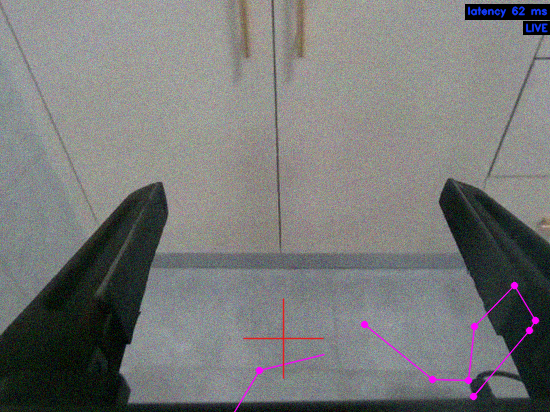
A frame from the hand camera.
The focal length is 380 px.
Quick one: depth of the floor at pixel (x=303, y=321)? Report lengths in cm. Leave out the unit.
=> 84.2
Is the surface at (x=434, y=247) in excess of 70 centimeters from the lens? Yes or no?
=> yes
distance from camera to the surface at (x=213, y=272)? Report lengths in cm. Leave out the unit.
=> 94.9
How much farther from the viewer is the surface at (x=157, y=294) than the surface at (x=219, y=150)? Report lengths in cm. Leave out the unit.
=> 21.1
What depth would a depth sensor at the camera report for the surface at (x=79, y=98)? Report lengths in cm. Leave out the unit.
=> 63.5
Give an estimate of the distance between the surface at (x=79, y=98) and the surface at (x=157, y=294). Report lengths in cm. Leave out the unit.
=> 47.8
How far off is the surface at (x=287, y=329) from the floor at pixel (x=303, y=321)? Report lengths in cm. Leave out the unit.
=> 4.1
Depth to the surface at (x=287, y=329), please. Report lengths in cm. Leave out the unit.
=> 82.9
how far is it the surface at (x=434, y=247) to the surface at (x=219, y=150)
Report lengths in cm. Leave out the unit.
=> 52.0
